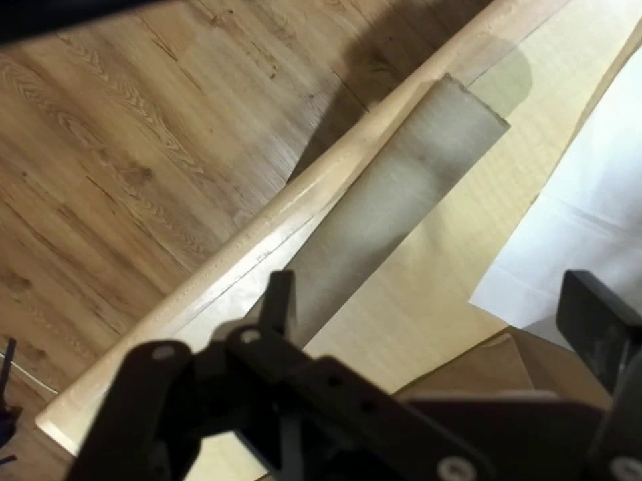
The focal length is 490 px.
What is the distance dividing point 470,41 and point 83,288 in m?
1.372

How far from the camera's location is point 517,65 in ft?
0.855

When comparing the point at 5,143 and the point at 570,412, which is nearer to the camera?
the point at 570,412

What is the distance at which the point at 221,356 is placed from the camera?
0.114m

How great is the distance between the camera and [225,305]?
355 mm

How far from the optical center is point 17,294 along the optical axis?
144.8 cm

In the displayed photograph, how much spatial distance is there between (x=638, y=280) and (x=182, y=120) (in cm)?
103.4

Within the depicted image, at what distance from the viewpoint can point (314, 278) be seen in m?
0.312

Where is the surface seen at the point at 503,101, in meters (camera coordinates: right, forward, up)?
(0.101, 0.269, 0.077)

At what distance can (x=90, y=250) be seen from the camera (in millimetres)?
1337

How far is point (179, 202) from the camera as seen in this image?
1.221 m

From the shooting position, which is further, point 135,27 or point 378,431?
point 135,27

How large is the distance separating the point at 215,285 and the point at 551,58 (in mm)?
252

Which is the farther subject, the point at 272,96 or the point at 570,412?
the point at 272,96

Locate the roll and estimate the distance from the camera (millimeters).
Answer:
(392, 201), 267 millimeters

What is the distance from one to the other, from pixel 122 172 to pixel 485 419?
1.263m

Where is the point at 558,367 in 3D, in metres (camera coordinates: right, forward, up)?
(0.149, 0.302, -0.080)

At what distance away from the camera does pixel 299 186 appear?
1.030 ft
